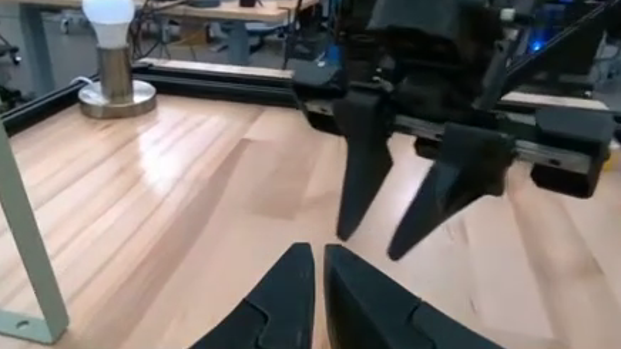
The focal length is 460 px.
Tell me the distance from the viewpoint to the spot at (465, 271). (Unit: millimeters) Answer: Depth: 336 millimeters.
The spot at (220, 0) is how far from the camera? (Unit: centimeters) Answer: Around 192.9 centimeters.
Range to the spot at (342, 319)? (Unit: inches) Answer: Roughly 3.3 inches from the viewpoint.
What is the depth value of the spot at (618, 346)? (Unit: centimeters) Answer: Estimated at 28.1 centimeters.
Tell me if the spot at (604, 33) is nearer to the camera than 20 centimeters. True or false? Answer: false
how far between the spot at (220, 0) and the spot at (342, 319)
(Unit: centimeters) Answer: I get 203.2 centimeters.
